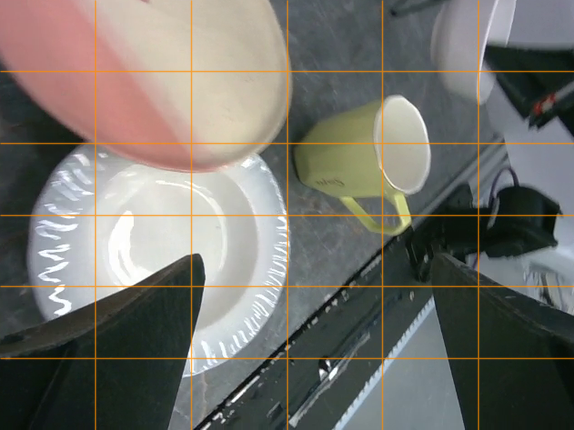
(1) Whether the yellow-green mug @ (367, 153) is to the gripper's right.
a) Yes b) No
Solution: a
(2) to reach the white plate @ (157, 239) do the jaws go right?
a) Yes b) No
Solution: b
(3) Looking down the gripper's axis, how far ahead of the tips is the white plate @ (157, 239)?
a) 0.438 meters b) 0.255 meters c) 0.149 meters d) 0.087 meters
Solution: d
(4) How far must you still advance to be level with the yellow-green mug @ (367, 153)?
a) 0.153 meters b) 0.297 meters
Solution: a
